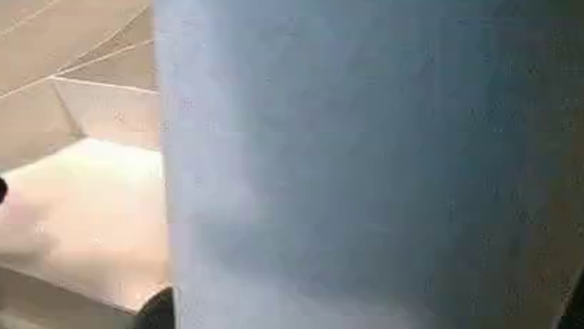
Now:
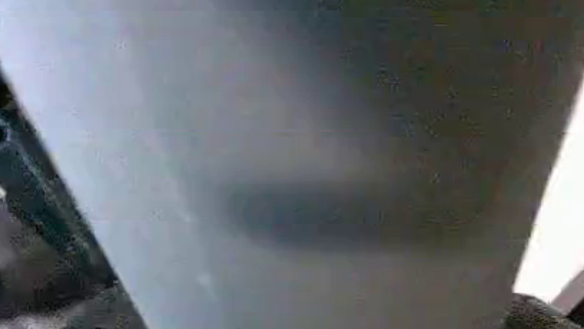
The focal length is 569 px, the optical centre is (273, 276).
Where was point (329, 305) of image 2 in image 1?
out of view
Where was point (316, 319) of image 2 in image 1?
out of view
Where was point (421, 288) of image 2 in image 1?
out of view
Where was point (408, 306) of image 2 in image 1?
out of view
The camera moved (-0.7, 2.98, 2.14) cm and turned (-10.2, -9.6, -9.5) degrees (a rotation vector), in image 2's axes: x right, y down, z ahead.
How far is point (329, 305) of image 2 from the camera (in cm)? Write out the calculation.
In image 1: out of view, so can't triangulate
Estimated depth ≈ 4.7 cm
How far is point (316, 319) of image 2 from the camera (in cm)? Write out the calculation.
In image 1: out of view, so can't triangulate
Estimated depth ≈ 4.8 cm
